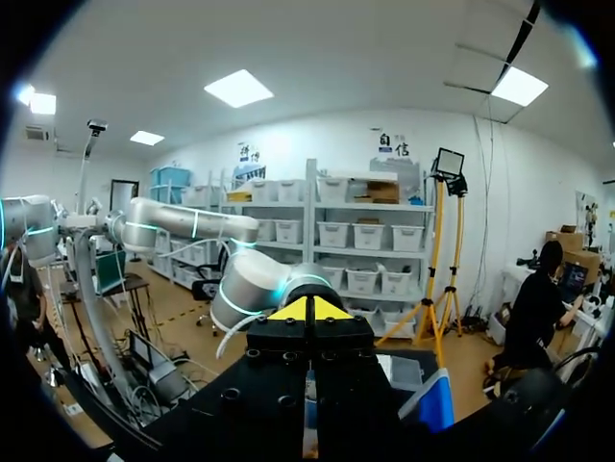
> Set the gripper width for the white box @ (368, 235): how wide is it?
9.6 inches
